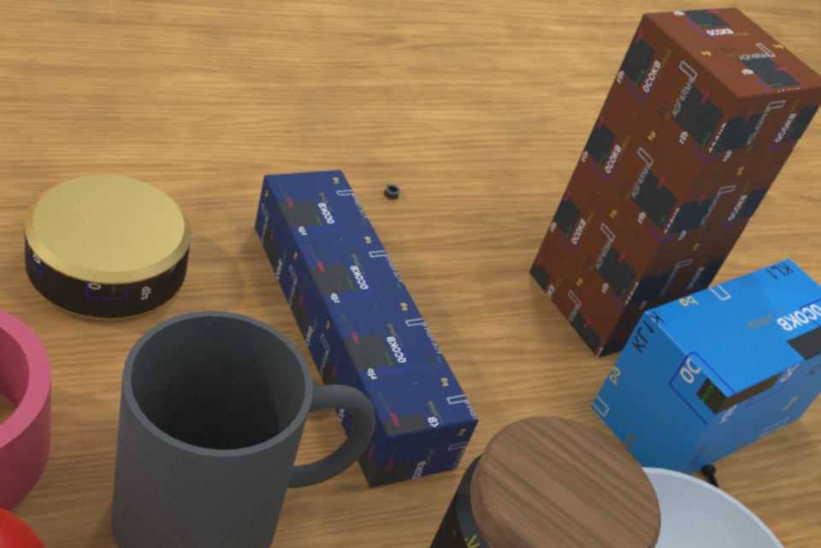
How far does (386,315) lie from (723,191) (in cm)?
19.0

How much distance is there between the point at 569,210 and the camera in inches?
23.47

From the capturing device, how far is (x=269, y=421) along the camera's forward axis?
44.9 cm

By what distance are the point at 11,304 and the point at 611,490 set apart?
332mm

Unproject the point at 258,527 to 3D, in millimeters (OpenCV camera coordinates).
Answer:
(-63, 106, 419)

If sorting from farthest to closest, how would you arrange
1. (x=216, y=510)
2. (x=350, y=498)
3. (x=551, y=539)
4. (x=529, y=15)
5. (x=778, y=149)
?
(x=529, y=15) → (x=778, y=149) → (x=350, y=498) → (x=216, y=510) → (x=551, y=539)

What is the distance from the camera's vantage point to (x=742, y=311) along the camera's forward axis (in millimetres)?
537

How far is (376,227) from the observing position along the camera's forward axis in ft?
2.09

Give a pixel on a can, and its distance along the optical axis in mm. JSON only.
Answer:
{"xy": [106, 247], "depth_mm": 518}

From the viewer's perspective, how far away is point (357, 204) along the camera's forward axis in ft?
1.91

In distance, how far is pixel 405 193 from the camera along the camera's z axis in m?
0.67

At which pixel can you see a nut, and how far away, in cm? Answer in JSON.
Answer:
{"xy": [392, 192], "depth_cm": 66.0}

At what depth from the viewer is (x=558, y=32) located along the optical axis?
0.89 m

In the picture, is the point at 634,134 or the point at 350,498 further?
the point at 634,134

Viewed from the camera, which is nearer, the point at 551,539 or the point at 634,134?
the point at 551,539

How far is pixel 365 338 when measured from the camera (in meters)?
0.51

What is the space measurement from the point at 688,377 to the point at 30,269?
34.2cm

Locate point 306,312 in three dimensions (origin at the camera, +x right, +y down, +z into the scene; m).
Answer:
(-0.056, 0.021, 0.544)

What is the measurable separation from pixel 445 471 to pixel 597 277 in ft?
0.51
